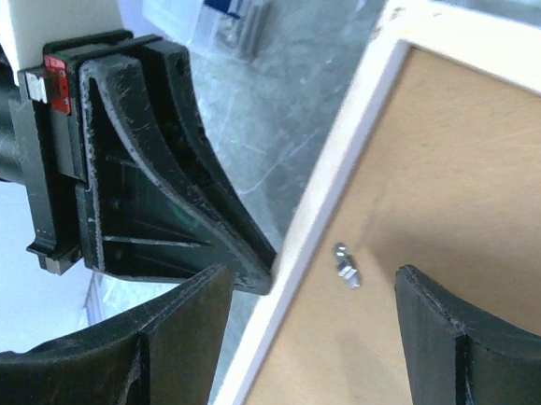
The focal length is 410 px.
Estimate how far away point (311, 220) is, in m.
0.186
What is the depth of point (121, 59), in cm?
15.2
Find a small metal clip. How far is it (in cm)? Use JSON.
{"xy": [348, 272], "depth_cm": 18.1}
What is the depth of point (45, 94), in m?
0.140
